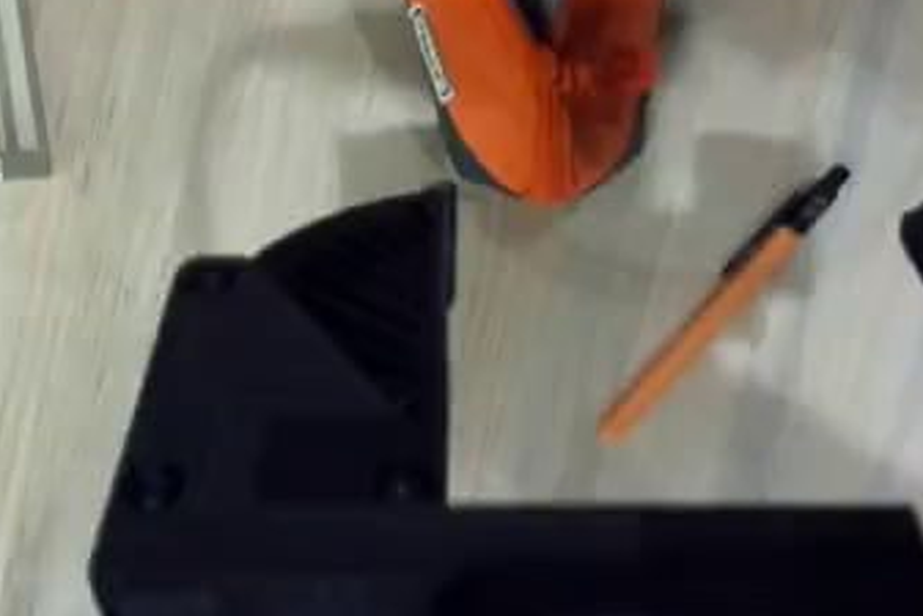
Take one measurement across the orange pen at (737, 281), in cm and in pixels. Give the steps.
True span ~ 14.7 cm
Opposite edges: (599, 430), (845, 167)
Span in pixels = sqrt((845 - 599)**2 + (430 - 167)**2) = 360 px
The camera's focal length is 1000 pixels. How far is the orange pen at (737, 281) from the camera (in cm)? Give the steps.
Distance from the camera = focal length * true span / span in pixels = 1000 * 14.7 / 360 = 40.8 cm
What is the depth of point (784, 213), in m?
0.406
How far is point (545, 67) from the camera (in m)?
0.320
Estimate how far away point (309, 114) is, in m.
0.416
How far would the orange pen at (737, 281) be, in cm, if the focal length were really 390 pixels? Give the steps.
Distance from the camera = focal length * true span / span in pixels = 390 * 14.7 / 360 = 15.9 cm
